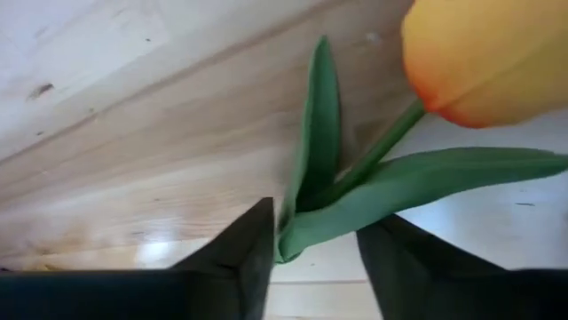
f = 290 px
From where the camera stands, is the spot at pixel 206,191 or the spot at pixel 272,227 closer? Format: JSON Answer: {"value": "spot at pixel 272,227"}
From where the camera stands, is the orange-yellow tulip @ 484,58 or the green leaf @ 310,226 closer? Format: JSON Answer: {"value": "orange-yellow tulip"}
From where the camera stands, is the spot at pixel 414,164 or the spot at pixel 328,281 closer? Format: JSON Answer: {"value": "spot at pixel 414,164"}
